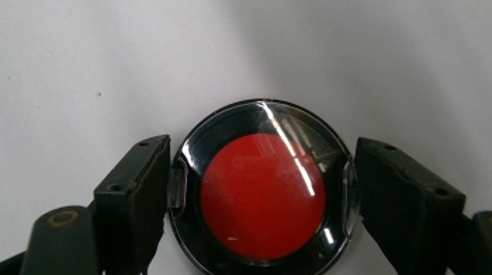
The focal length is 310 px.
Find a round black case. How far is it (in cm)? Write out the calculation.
Pixel: (262, 197)
Endpoints: (184, 196), (357, 196)
Apparent size = 357 − 184 = 173 px
Physical size ≈ 4.7 cm
Distance = focal length × physical size ÷ apparent size = 310 × 4.7 ÷ 173 = 8.4 cm
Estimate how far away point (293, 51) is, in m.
0.113
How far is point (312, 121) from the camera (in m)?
0.084
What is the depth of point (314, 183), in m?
0.082
